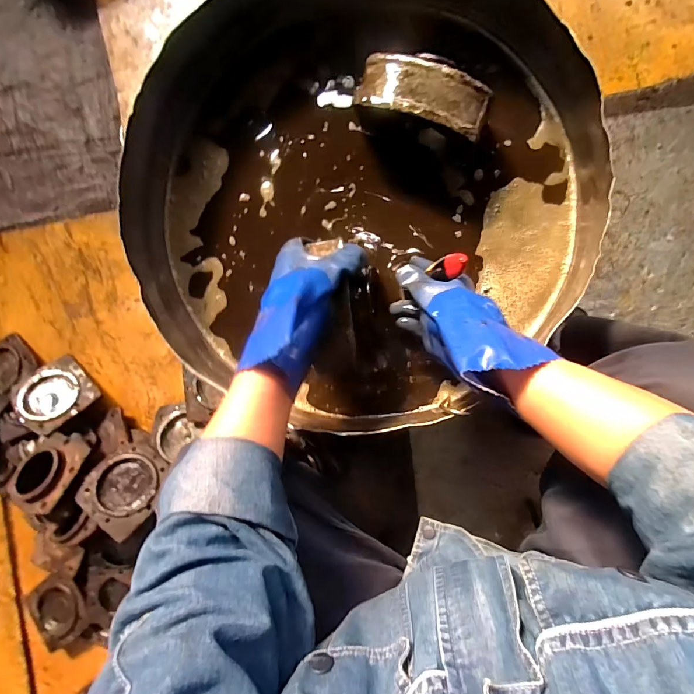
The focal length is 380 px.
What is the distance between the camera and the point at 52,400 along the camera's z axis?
940 millimetres

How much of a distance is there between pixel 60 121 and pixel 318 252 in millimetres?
940

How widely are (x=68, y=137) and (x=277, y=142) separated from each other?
76.0 centimetres

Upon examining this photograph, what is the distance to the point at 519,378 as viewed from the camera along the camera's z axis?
0.321 m

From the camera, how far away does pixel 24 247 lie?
103.4 cm

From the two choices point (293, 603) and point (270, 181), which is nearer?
point (293, 603)

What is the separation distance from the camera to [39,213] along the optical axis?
41.26 inches

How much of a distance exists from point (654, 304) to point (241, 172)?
81.4cm

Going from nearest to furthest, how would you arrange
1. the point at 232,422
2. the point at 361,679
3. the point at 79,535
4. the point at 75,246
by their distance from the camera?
the point at 361,679, the point at 232,422, the point at 79,535, the point at 75,246

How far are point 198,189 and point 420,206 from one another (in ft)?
1.049

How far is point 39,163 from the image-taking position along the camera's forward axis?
3.349 ft

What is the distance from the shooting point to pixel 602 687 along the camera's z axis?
7.01 inches

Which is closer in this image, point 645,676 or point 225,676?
point 645,676

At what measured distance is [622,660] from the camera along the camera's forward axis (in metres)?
0.182

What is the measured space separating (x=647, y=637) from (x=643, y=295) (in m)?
0.765

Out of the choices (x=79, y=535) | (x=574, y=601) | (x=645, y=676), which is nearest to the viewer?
(x=645, y=676)

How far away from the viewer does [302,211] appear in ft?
1.795

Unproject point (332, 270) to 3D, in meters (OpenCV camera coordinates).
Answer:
(-0.011, -0.082, 0.411)

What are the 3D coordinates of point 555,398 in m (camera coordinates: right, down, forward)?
(0.174, 0.042, 0.301)

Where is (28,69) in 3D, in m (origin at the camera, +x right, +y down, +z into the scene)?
(-0.782, -0.692, 1.036)

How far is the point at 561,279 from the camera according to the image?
1.609ft

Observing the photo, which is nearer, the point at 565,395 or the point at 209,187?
the point at 565,395

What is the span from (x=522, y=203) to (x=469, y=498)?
59.9cm
